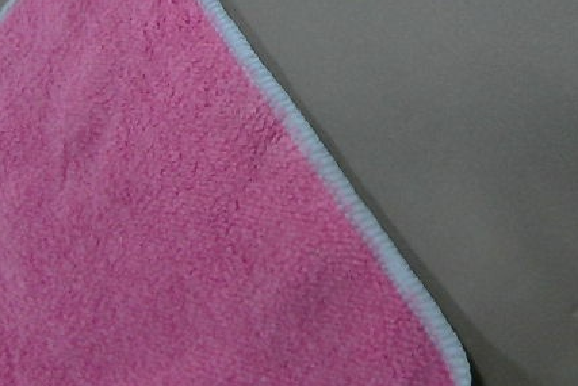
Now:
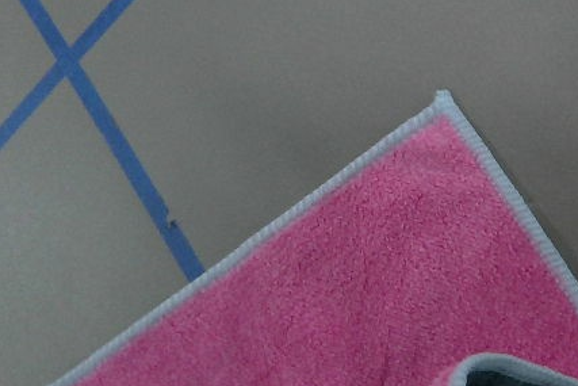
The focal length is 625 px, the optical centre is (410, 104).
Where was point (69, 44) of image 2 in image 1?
out of view
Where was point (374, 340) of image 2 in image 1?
out of view
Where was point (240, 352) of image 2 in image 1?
out of view
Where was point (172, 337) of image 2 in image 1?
out of view
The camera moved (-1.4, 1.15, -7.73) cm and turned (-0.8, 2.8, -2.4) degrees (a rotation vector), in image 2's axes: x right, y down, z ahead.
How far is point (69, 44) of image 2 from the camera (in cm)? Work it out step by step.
In image 1: out of view, so can't triangulate
Estimated depth ≈ 32.0 cm
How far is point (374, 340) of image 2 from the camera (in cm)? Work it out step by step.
In image 1: out of view, so can't triangulate
Estimated depth ≈ 24.1 cm
